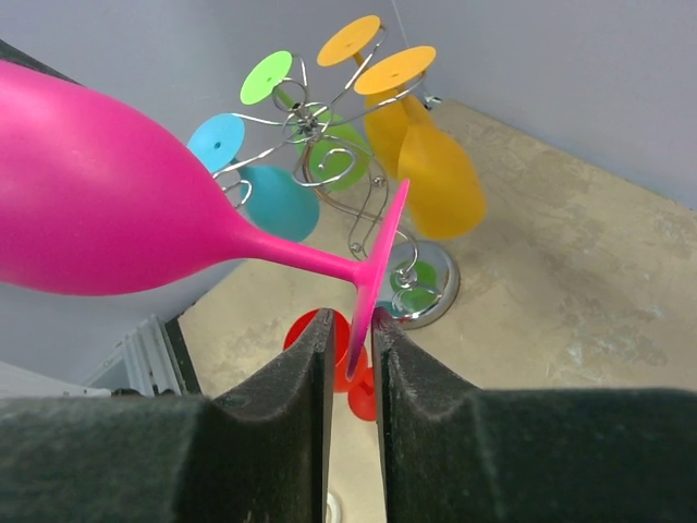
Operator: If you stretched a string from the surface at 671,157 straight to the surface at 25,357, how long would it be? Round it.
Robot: roughly 108 cm
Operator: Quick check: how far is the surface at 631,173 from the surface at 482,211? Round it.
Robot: I'd say 31 cm.
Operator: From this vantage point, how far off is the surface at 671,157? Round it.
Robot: Its depth is about 53 cm.
